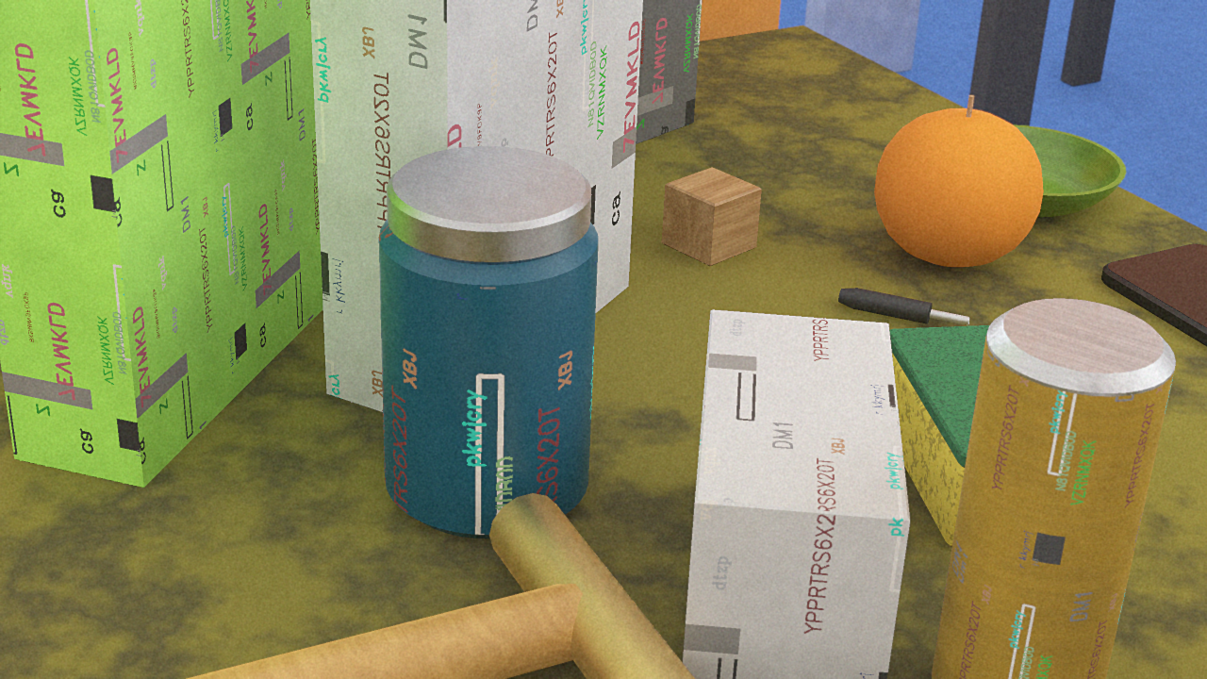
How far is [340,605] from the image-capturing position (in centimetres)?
59.7

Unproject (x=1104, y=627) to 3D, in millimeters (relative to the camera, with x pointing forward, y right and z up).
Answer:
(527, 150, -86)

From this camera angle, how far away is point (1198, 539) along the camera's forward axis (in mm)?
652

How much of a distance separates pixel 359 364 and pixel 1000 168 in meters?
0.309

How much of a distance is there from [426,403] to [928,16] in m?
3.799

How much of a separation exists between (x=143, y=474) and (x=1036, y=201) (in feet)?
1.391

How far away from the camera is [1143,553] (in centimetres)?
64.3

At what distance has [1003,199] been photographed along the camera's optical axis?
805 millimetres

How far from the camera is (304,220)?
29.43 inches

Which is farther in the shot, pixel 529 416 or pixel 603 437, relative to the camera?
pixel 603 437

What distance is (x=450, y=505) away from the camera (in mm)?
623

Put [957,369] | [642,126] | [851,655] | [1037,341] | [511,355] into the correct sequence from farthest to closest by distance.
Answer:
1. [642,126]
2. [957,369]
3. [511,355]
4. [851,655]
5. [1037,341]

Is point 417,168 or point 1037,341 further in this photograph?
point 417,168

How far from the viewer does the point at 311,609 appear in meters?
0.595

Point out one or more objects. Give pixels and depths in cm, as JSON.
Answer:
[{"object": "block", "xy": [711, 216], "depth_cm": 82.6}, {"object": "jar", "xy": [487, 334], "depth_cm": 58.8}]

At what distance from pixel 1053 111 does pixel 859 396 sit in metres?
3.260

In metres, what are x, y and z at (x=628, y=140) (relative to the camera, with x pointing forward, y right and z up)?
(0.773, 0.011, 0.088)

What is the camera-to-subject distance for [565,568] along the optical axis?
1.895ft
